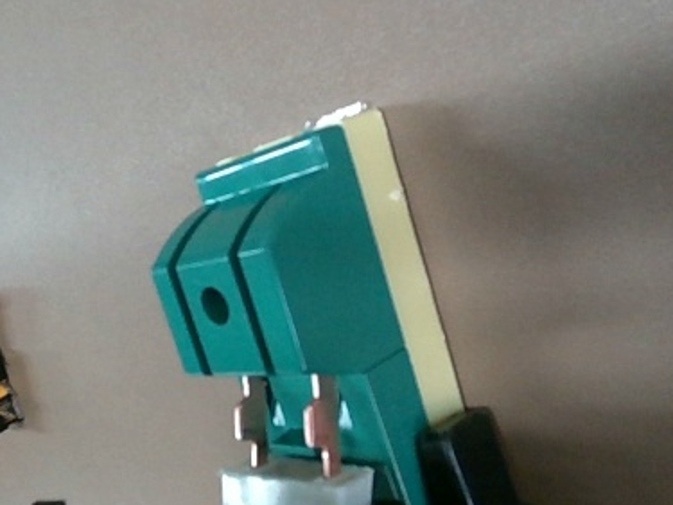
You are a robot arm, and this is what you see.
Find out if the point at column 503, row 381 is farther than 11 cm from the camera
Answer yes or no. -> yes
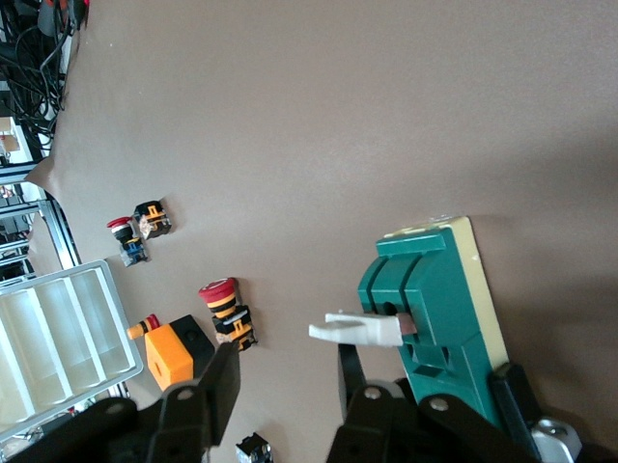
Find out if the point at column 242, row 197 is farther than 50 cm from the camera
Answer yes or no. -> no
